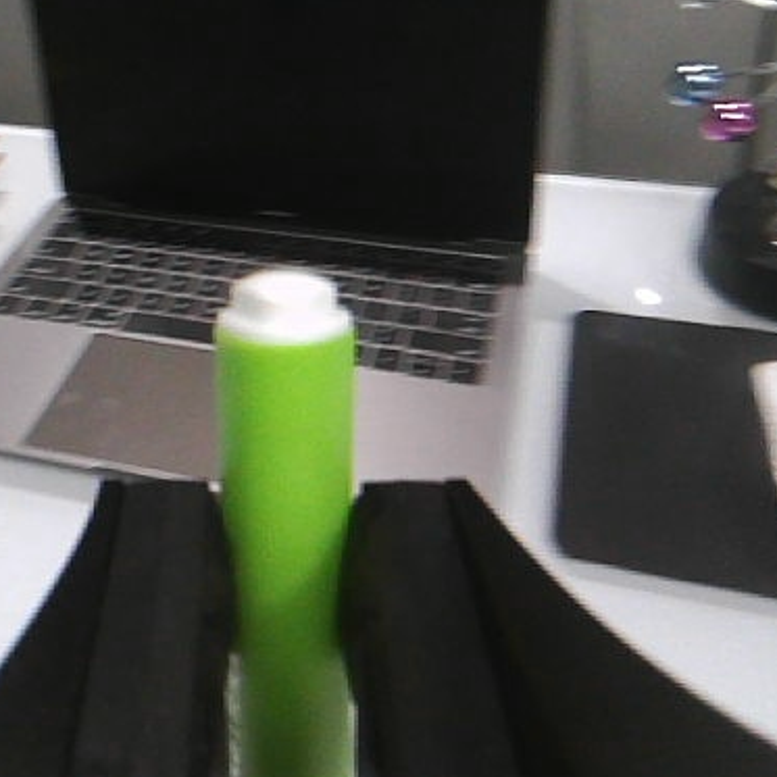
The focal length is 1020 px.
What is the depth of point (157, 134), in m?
0.62
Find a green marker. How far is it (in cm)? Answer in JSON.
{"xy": [282, 334], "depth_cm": 9.9}
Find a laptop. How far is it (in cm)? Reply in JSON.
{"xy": [290, 46], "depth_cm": 56.7}
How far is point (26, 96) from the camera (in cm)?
106.0
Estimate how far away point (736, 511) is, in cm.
43.8
